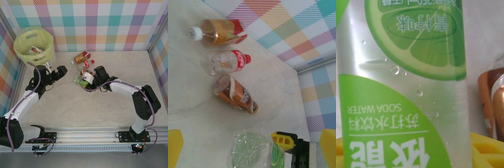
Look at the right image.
1. Guess how far pixel x=430, y=34 is from the lens. Round it.
0.05 m
2. Figure out whether the green-labelled soda bottle seen at x=400, y=87 or pixel x=495, y=120 is nearer the camera.
the green-labelled soda bottle seen at x=400, y=87
3. Which would the camera see as farther away: pixel x=484, y=151 or the brown bottle seen at x=502, y=105?
the brown bottle seen at x=502, y=105
4. Is pixel x=456, y=89 farther from the camera than pixel x=480, y=46?
nope
5. Where along the depth axis is pixel x=487, y=155, counting from the camera? Round it.
0.06 m
6. What's the camera's distance to pixel x=349, y=18? Round it.
0.05 m
